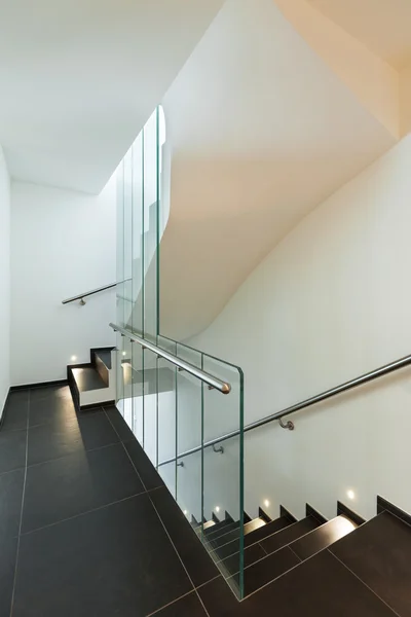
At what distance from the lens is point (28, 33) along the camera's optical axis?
1417 millimetres

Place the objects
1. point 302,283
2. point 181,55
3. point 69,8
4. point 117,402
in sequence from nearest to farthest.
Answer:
point 69,8, point 181,55, point 302,283, point 117,402

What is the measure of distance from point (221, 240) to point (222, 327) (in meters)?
1.17

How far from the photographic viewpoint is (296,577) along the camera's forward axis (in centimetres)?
116

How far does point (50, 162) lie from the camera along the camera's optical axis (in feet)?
9.30

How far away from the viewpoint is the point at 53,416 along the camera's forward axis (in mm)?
2668

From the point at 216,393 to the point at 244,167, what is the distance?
4.29 feet

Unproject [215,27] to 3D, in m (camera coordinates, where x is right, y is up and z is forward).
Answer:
(0.05, 1.36, 1.37)

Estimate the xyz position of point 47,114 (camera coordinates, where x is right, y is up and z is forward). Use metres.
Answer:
(-1.15, 1.42, 2.06)

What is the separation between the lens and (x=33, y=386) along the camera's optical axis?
3414 mm

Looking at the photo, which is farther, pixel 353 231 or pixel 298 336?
pixel 298 336

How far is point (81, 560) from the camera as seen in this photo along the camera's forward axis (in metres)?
1.26

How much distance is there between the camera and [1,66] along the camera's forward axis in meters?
1.62

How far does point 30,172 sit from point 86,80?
1.78 metres

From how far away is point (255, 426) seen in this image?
236 centimetres

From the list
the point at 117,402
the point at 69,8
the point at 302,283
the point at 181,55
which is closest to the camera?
the point at 69,8

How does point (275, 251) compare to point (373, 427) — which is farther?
point (275, 251)

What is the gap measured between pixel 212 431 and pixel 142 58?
6.85 ft

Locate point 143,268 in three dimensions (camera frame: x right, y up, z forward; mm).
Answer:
(-523, 333, 2367)

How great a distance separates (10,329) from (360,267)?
3604 mm

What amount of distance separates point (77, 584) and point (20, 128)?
9.62ft

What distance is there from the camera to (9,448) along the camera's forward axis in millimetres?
2148

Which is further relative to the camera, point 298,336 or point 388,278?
point 298,336
